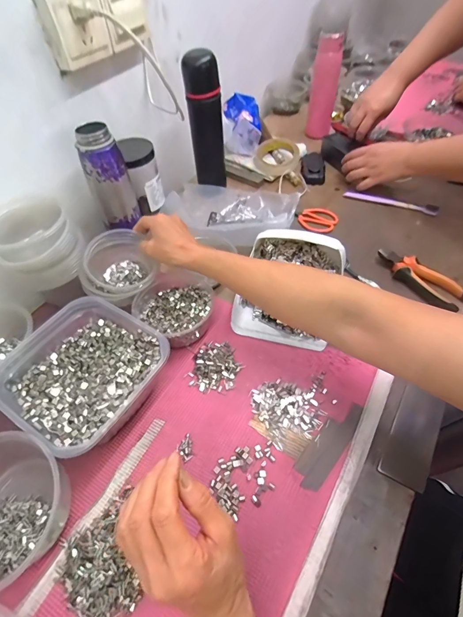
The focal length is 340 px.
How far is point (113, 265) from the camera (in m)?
0.489
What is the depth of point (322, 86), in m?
0.807
